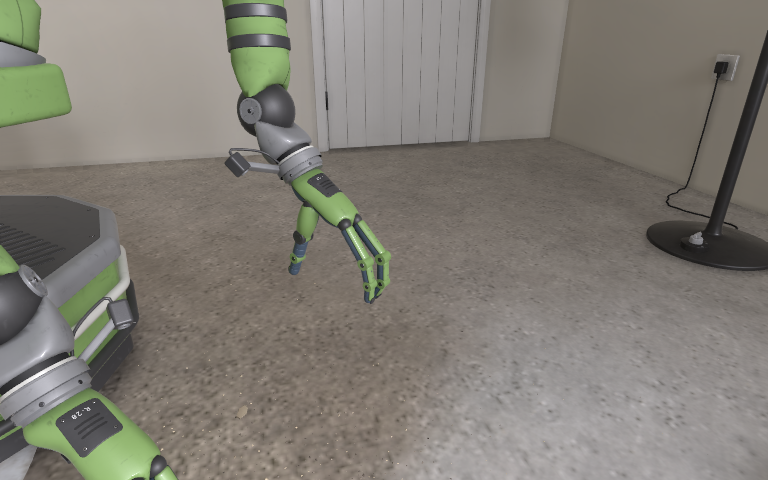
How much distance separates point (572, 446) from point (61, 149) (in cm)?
236.3

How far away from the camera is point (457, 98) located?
2.505m

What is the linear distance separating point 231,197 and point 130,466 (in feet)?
4.837

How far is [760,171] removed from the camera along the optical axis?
5.220ft

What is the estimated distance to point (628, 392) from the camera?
81.3cm

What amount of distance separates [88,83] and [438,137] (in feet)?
5.501

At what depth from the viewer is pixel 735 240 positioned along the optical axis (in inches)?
51.73

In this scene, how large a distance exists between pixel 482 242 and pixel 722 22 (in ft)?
4.040

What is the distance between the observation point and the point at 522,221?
1.536 metres

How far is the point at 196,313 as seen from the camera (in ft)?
3.412

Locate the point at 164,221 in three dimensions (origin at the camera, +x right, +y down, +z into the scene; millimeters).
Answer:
(-720, -61, 1539)

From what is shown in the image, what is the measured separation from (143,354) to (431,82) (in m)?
1.980

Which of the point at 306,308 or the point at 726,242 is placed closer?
the point at 306,308

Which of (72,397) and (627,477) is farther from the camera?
(627,477)

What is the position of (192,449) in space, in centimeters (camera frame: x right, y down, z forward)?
(-28.7, 31.4, 70.3)

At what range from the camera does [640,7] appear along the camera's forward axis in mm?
2005

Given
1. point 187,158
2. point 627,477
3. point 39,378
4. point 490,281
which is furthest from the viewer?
point 187,158

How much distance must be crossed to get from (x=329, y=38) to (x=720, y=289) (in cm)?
187.3

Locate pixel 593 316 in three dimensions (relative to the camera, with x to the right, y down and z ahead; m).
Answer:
(0.459, 0.168, 1.028)

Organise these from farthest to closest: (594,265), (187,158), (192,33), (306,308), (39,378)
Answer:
1. (187,158)
2. (192,33)
3. (594,265)
4. (306,308)
5. (39,378)

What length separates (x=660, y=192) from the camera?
5.933ft

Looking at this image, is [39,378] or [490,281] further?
[490,281]

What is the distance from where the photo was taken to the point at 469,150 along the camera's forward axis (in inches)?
95.97
